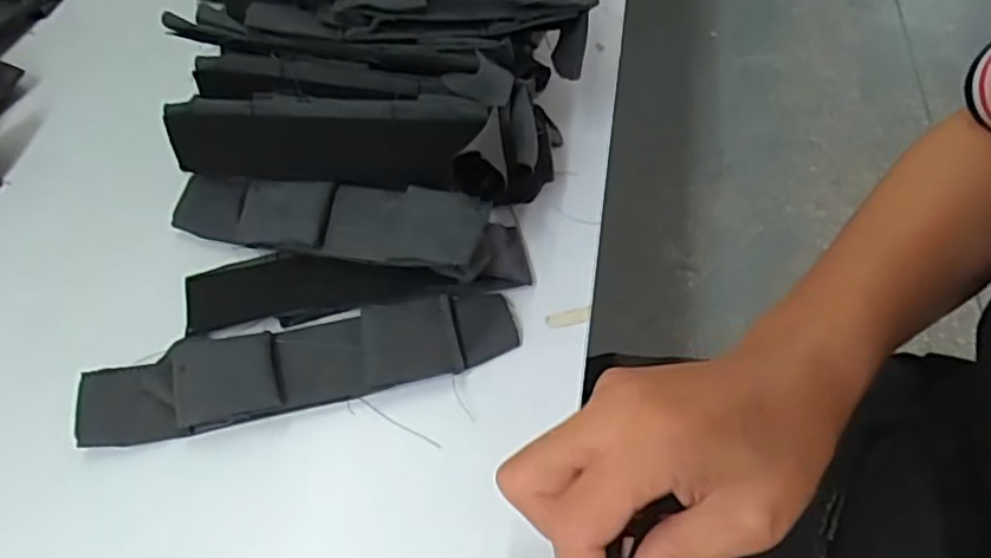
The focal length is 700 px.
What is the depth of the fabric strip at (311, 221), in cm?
40.6
